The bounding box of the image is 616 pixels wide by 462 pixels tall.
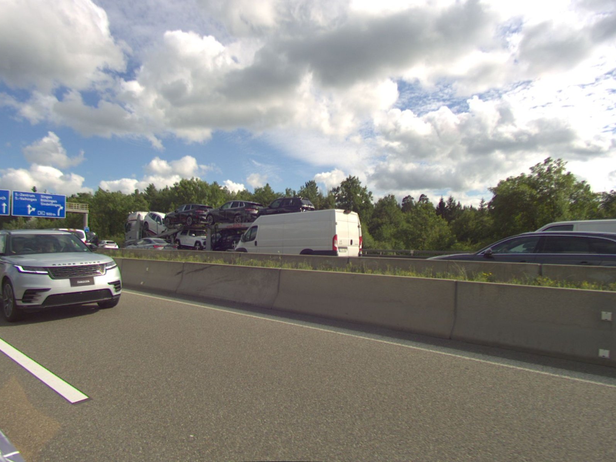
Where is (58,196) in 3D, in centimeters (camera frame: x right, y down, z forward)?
(-4711, -624, 6981)

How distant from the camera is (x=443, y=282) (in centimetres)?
581

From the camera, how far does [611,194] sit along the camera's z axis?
3009cm

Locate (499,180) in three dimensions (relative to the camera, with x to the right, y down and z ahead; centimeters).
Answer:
(1618, -418, 3364)

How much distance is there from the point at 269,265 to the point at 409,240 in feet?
115

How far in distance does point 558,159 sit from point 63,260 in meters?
36.2

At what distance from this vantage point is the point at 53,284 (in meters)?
8.54

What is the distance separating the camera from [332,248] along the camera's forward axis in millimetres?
14793

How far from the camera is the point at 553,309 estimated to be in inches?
195

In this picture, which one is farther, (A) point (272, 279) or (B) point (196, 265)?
(B) point (196, 265)

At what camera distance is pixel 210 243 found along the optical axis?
25.4m

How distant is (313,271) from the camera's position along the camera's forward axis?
733cm

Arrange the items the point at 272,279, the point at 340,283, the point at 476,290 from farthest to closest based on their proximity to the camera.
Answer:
the point at 272,279 → the point at 340,283 → the point at 476,290

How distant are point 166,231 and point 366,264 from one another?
80.7 ft

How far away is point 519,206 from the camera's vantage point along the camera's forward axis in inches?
1211

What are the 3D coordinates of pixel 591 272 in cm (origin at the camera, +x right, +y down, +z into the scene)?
(406, 58, 578)

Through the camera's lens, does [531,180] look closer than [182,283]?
No

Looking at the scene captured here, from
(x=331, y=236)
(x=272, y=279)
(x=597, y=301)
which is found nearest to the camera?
(x=597, y=301)

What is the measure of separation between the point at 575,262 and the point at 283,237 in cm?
1089

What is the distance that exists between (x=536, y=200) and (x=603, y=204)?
4846mm

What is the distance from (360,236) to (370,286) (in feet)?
31.9

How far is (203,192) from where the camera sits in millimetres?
62886
